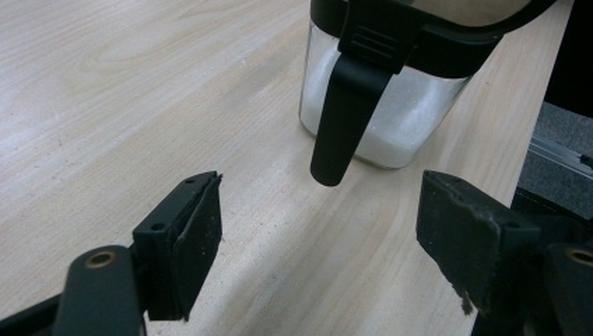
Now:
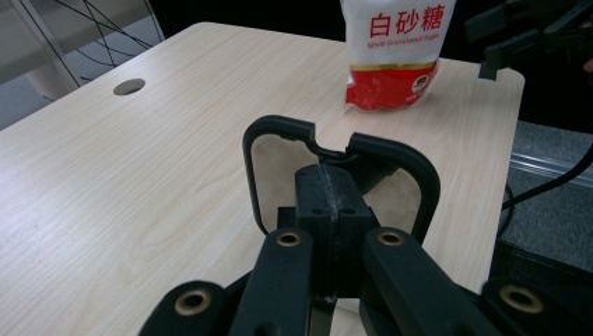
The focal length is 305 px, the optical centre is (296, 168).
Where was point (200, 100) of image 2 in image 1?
out of view
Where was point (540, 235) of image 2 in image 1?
hidden
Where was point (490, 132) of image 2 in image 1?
[536, 27]
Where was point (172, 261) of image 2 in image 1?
[140, 79]
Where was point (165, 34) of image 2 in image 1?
out of view
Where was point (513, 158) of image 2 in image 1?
hidden
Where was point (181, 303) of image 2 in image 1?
on the gripper
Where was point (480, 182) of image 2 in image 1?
[522, 69]
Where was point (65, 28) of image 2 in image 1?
out of view
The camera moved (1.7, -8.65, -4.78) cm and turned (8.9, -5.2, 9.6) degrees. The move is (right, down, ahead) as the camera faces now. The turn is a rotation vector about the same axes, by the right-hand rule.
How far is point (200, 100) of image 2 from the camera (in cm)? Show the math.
In image 1: out of view, so can't triangulate
Depth by eye ≈ 41.6 cm
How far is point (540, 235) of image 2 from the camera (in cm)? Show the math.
In image 1: hidden, so can't triangulate
Depth by eye ≈ 93.4 cm
